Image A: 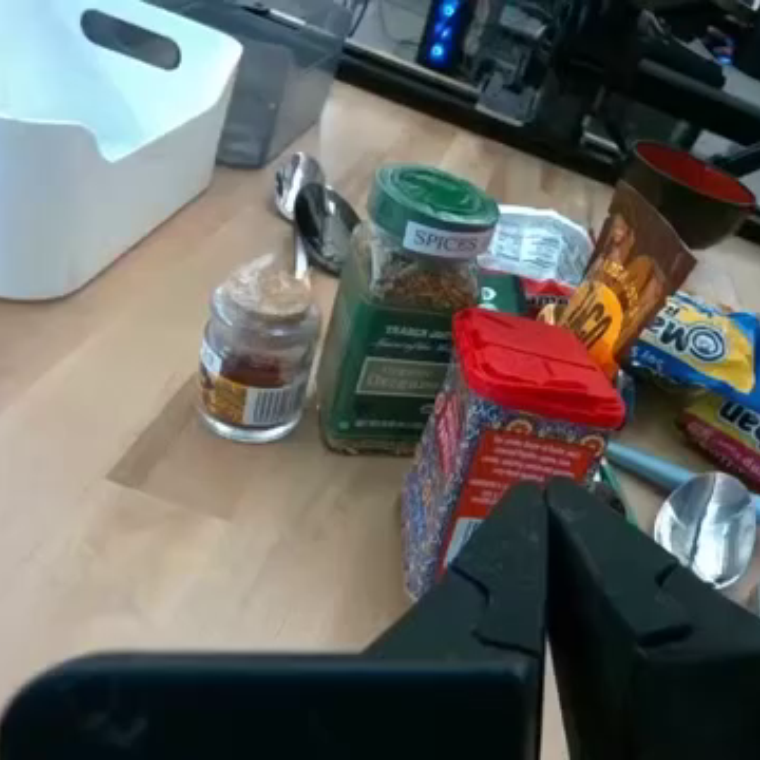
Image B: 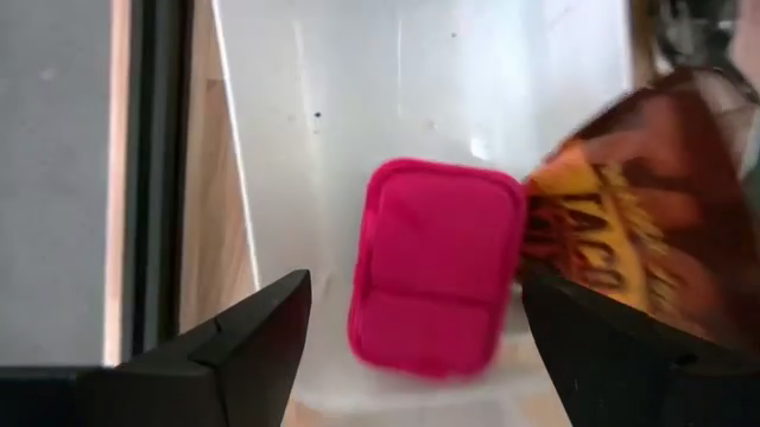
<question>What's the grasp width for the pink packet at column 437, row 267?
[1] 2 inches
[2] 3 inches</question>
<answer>1</answer>
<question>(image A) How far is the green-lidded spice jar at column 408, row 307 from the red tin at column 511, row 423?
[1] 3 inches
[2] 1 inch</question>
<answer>1</answer>
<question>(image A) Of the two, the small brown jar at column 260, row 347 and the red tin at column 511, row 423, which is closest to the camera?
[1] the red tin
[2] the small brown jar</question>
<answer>1</answer>
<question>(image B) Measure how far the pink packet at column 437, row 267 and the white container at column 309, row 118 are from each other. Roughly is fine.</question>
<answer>5 inches</answer>
